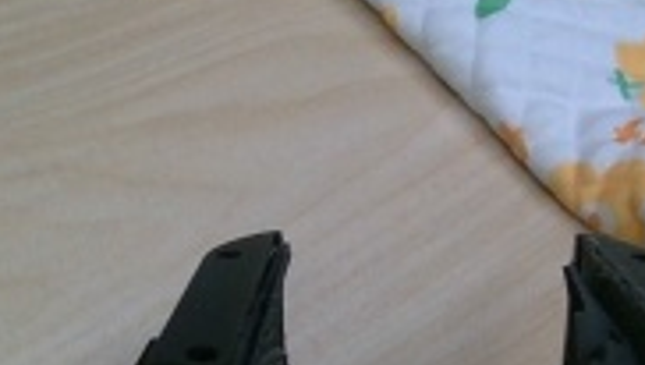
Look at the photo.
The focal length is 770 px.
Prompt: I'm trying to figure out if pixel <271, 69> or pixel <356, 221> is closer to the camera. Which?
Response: Pixel <356, 221>.

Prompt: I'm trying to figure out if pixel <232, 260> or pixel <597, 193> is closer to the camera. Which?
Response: Pixel <232, 260>.

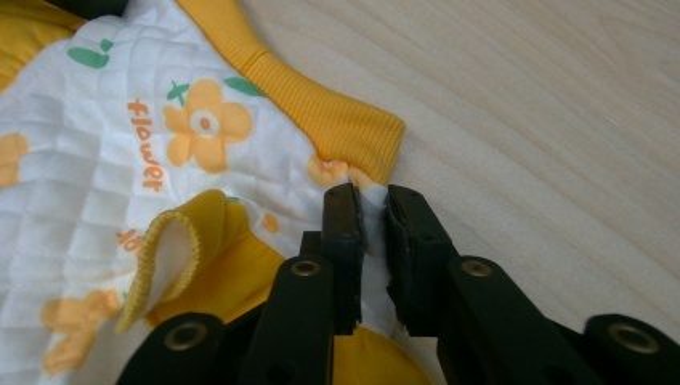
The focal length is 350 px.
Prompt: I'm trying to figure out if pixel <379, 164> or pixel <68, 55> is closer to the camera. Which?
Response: Pixel <379, 164>.

